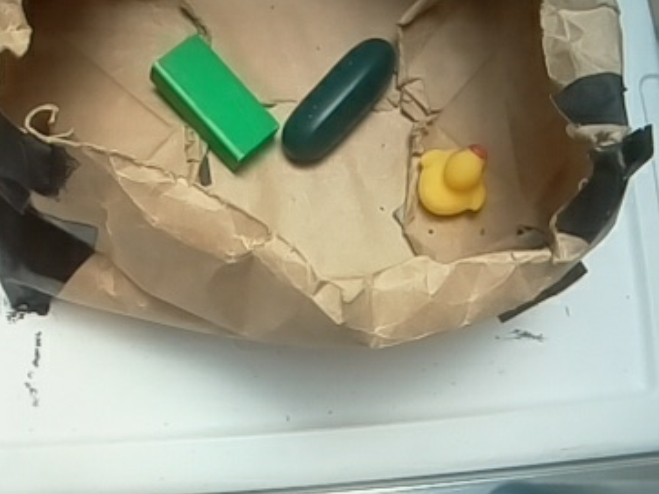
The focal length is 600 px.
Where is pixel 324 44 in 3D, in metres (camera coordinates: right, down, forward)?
(-0.003, -0.103, 0.323)

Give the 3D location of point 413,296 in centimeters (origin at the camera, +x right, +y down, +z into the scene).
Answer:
(2.5, 1.5, 18.4)

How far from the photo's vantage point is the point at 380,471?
0.279 metres

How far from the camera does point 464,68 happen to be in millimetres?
325

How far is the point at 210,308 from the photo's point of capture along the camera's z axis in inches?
7.73

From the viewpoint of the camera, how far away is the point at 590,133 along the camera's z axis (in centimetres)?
20.4

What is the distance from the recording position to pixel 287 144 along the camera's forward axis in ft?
0.980

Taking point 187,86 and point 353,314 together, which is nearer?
point 353,314

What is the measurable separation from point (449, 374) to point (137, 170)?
18.8 centimetres

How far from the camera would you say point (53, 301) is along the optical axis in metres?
0.278

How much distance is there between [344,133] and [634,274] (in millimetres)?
158

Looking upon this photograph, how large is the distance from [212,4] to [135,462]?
0.771ft

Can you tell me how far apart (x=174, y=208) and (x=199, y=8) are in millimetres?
189

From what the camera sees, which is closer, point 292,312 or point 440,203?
point 292,312

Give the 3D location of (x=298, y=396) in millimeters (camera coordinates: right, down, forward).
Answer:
(-13, 70, 282)

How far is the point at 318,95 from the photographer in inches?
11.69

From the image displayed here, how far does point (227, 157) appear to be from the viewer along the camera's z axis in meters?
0.293

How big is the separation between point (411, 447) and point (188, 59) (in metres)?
0.212

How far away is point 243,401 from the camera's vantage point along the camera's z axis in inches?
10.97

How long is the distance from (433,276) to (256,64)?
0.179m

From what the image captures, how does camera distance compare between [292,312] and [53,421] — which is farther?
[53,421]
